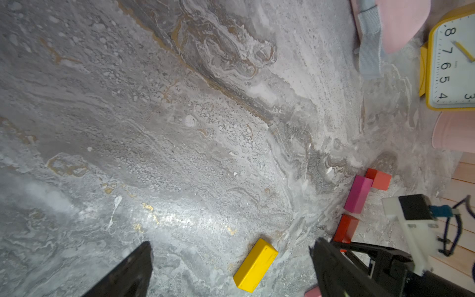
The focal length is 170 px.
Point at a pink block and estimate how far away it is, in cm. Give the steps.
Position in the image: (362, 184)
Endpoints: (351, 212), (365, 177)
Size in pixels = √((365 - 351)² + (212 - 177)²) = 38 px
Real size ≈ 5.9 cm
Depth = focal length · real size / size in pixels = 170 · 5.9 / 38 = 26.4 cm
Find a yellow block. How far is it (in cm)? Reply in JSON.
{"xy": [259, 259], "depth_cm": 20.6}
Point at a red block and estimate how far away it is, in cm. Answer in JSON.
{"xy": [381, 178], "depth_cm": 29.4}
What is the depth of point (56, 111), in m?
0.11
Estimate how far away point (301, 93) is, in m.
0.20
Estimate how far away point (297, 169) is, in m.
0.22
